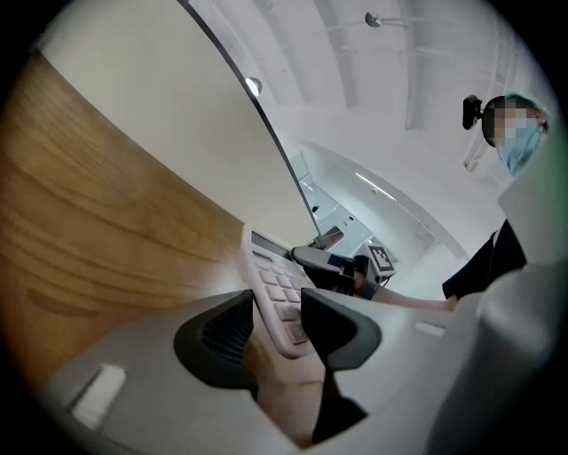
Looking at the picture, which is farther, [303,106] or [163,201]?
[303,106]

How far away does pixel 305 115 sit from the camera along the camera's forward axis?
2.664 metres

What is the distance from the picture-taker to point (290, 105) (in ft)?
10.027

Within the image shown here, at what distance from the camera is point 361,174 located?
5.802 ft

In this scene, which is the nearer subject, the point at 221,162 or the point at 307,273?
the point at 307,273

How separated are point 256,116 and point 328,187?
13.017ft

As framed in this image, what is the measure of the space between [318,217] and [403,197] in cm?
259.7

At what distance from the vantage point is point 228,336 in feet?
0.220

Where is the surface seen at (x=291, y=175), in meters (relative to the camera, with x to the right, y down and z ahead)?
(0.035, -0.185, 0.473)

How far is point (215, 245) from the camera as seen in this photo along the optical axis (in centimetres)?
24.5

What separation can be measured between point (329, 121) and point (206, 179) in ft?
10.029

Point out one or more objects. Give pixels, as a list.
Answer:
- calculator [271,280]

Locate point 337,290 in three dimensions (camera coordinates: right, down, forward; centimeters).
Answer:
(8.9, 10.3, 19.3)

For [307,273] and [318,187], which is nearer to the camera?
[307,273]

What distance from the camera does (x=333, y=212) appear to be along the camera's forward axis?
3681 millimetres

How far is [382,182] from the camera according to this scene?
146.9cm

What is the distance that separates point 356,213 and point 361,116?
2.274 m

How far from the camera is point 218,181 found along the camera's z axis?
0.344m
